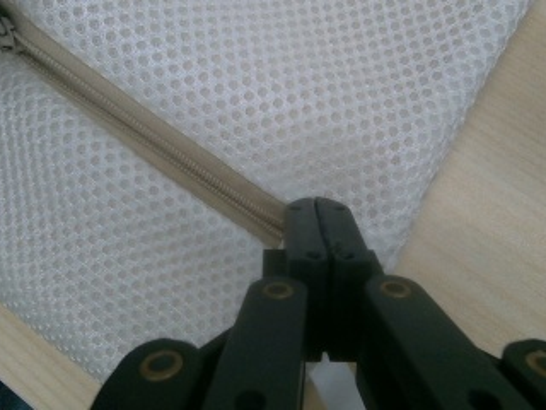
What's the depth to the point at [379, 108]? 110 millimeters.
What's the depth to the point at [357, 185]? 109 millimeters.
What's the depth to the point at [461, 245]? 110 millimeters.
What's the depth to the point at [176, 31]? 124 millimeters.
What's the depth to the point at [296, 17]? 122 millimeters.
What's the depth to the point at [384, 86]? 110 millimeters.
